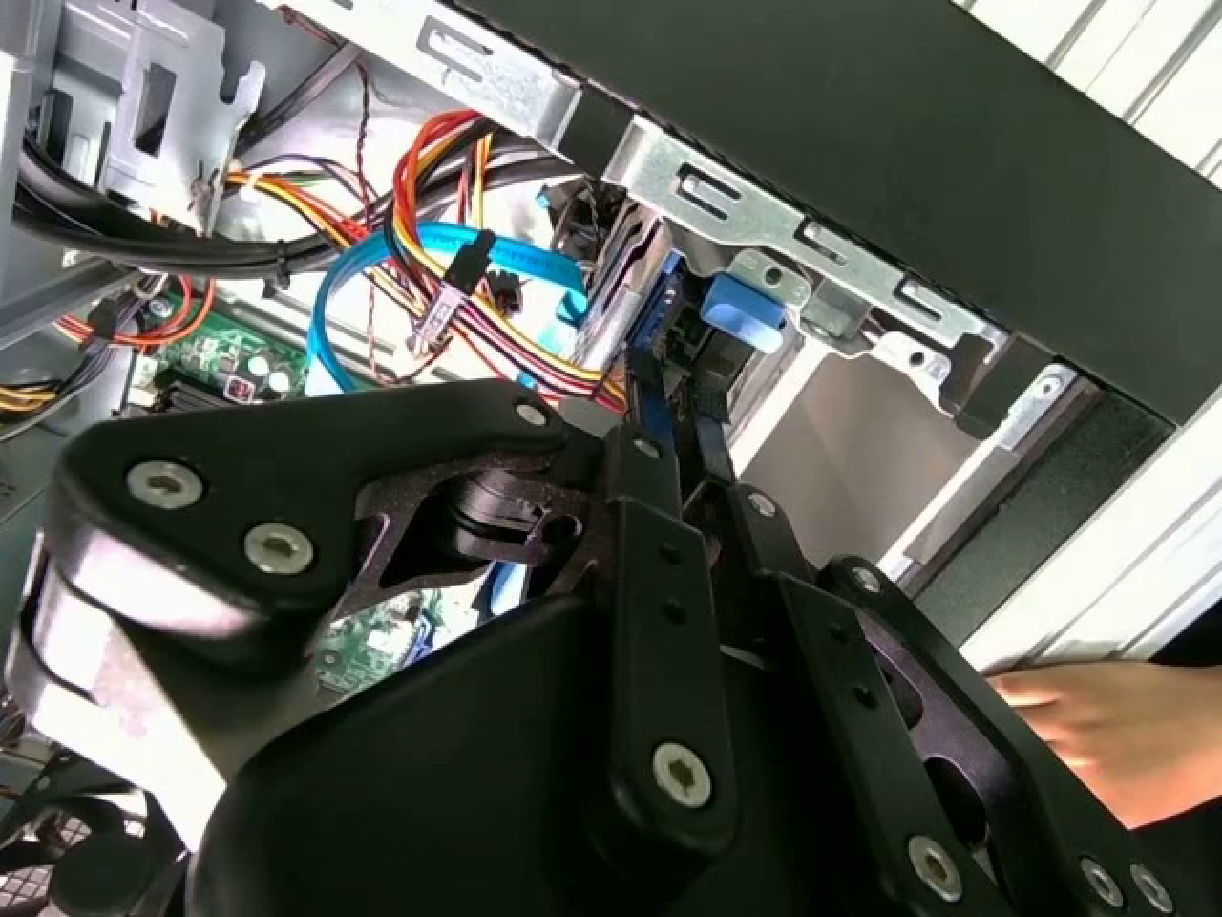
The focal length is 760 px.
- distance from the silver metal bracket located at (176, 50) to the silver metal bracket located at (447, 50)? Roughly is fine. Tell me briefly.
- Just about 0.15m.
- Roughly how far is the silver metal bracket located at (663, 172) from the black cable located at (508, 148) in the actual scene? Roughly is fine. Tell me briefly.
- Roughly 0.10m.
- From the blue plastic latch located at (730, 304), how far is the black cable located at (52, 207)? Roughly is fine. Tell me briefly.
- About 0.18m.
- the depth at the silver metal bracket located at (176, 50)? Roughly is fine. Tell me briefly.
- Maybe 0.22m.
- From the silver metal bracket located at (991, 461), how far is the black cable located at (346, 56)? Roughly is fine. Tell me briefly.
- Somewhere around 0.24m.
